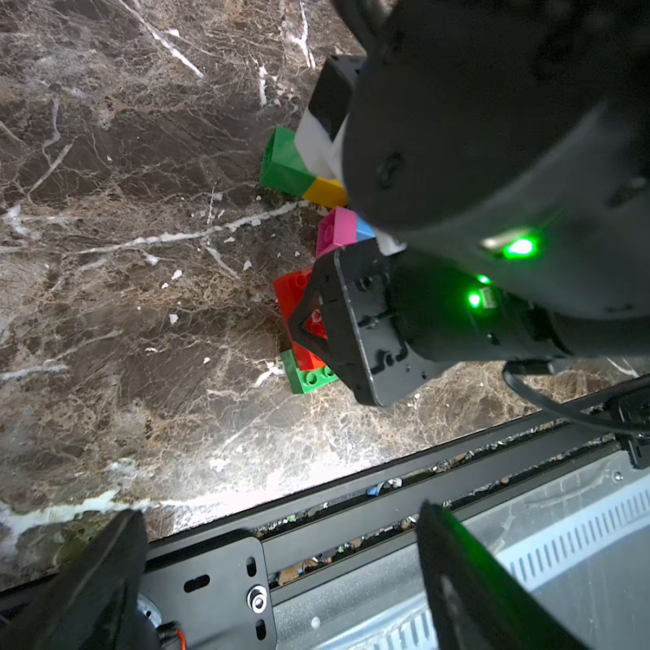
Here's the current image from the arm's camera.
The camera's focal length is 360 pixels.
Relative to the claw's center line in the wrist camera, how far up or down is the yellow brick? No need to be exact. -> up by 4 centimeters
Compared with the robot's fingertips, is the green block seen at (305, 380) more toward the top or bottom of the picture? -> top
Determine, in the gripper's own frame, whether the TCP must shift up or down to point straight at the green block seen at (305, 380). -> down
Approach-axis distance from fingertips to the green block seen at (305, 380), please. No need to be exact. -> about 16 centimeters
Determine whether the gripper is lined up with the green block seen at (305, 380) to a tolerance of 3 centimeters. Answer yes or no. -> no
